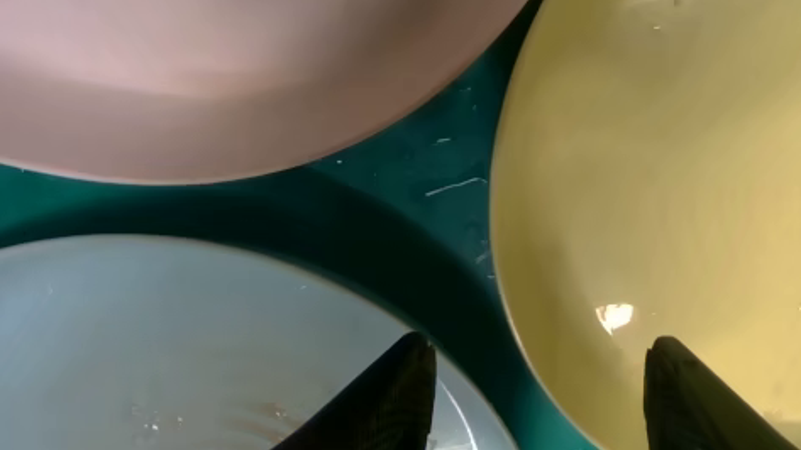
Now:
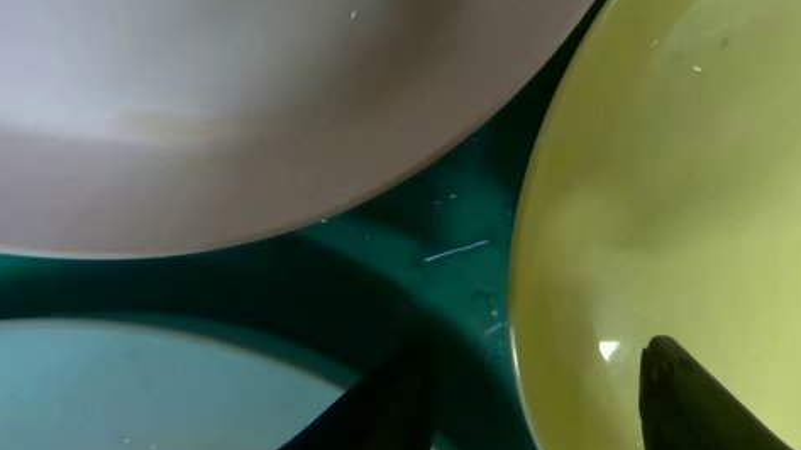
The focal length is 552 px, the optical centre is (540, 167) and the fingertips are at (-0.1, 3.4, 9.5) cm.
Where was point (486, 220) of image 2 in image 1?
[478, 159]
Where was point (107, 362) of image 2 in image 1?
[167, 275]
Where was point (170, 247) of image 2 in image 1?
[213, 175]
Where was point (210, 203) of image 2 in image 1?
[246, 141]
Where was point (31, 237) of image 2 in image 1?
[99, 166]
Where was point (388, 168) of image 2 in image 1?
[388, 107]
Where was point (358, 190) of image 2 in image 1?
[361, 127]
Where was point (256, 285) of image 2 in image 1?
[281, 214]
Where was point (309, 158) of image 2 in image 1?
[323, 102]
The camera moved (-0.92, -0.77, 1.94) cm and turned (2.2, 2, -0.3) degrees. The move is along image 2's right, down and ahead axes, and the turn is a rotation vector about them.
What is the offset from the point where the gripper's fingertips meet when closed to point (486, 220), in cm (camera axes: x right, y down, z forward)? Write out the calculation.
Match in image 1: (478, 159)
Lens distortion: small
Corrected for the turn = (478, 159) rotated by (-2.2, -2, 0.3) degrees = (458, 180)
Disparity in y = 180 - 220 = -40 px
Pixels from centre = 180 - 167 = 13 px
Depth = (focal length × move down - pixels from centre × move ahead) / disparity = (552 × (-0.77) - 13 × 1.94) / (-40) = (-425.04 - 25.22) / (-40) = -450.26 / (-40) = 11.3 cm
Right of the camera = (x - centre x) × depth / focal length = (486 - 540) × 11.3 / 552 = -1.1 cm
Down from the camera = (y - centre y) × depth / focal length = (220 - 167) × 11.3 / 552 = 1.1 cm
From the fingertips = (right, down, depth) - fingertips = (-1.1, 1.1, 11.3) - (-0.1, 3.4, 9.5) = (-1.0, -2.3, 1.8) cm
If I closed now, would that point be between the fingertips? no
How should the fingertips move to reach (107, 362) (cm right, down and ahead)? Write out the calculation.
Match in image 1: (167, 275)
Lens distortion: small
Corrected for the turn = (167, 275) rotated by (-2.2, -2, 0.3) degrees = (134, 298)
Disparity in y = 298 - 362 = -64 px
Pixels from centre = 298 - 167 = 131 px
Depth = (focal length × move down - pixels from centre × move ahead) / disparity = (552 × (-0.77) - 131 × 1.94) / (-64) = (-425.04 - 254.14) / (-64) = -679.18 / (-64) = 10.6 cm
Right of the camera = (x - centre x) × depth / focal length = (107 - 540) × 10.6 / 552 = -8.3 cm
Down from the camera = (y - centre y) × depth / focal length = (362 - 167) × 10.6 / 552 = 3.7 cm
From the fingertips = (right, down, depth) - fingertips = (-8.3, 3.7, 10.6) - (-0.1, 3.4, 9.5) = (-8.2, 0.3, 1.1) cm
If I closed now, would that point be between the fingertips? no
